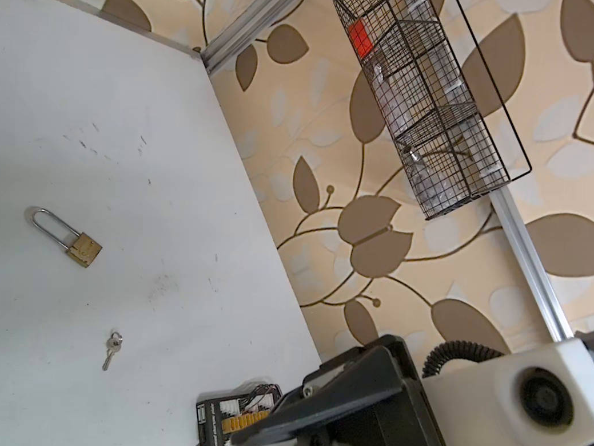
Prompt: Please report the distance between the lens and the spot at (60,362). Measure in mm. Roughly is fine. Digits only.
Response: 387

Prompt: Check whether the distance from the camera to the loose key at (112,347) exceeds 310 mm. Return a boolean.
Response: True

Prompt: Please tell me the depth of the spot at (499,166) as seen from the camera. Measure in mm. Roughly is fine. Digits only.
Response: 589

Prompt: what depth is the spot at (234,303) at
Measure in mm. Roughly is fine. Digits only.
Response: 609

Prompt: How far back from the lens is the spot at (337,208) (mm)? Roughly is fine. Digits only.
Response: 772

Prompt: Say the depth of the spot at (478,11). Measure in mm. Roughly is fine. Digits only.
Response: 622

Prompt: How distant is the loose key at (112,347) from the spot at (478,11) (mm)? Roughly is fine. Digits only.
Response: 697

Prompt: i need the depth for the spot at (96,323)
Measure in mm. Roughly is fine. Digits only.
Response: 430

